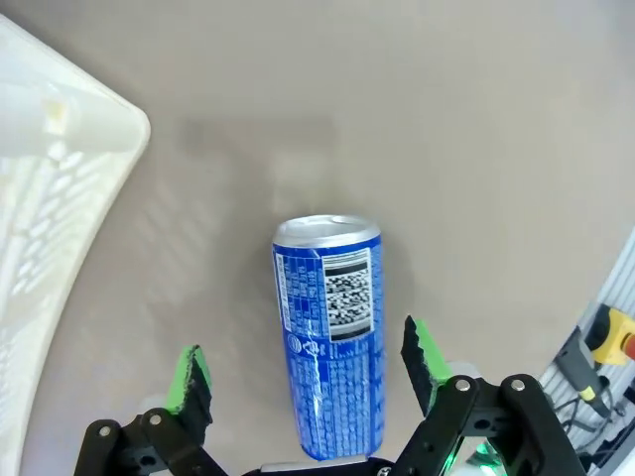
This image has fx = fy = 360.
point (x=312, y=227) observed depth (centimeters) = 17.2
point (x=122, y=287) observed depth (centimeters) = 18.9
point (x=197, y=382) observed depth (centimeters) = 12.2
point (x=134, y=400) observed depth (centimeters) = 20.6
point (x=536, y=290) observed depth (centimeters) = 23.1
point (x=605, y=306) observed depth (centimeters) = 41.5
